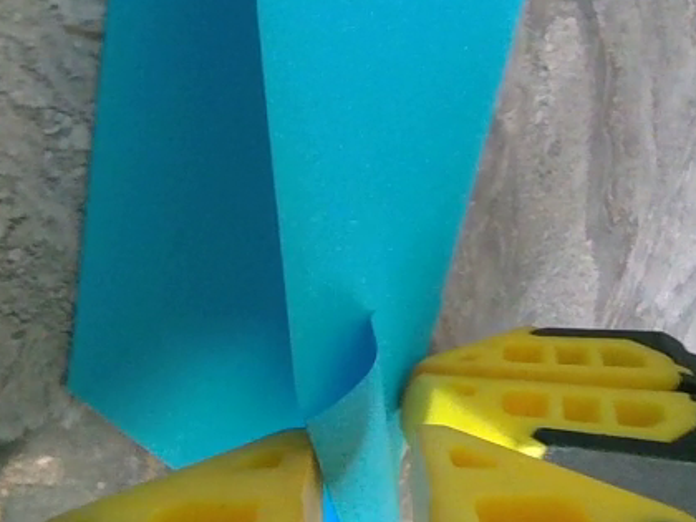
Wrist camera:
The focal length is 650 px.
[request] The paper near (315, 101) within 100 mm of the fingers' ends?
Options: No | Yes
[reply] Yes
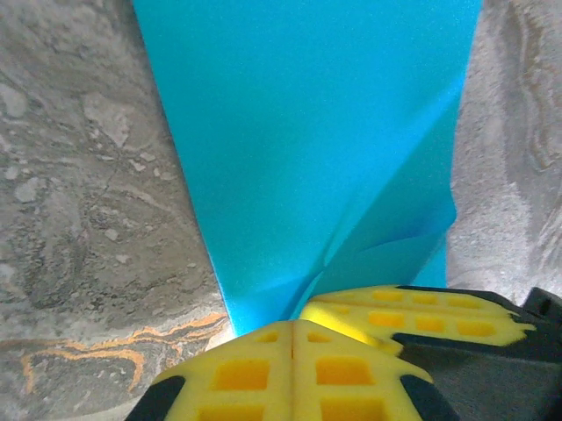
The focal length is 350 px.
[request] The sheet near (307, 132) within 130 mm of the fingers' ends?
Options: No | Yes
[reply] Yes
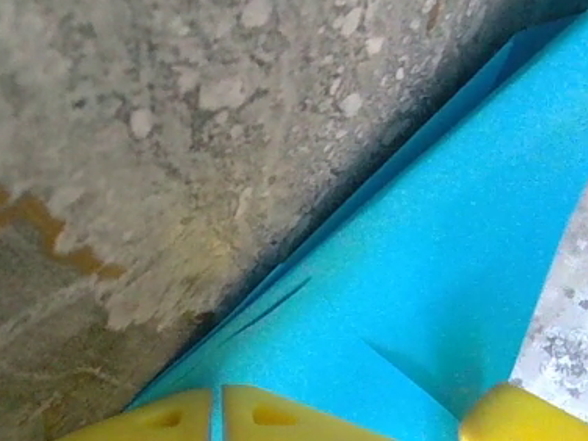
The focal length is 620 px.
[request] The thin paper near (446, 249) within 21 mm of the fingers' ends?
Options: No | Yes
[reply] No
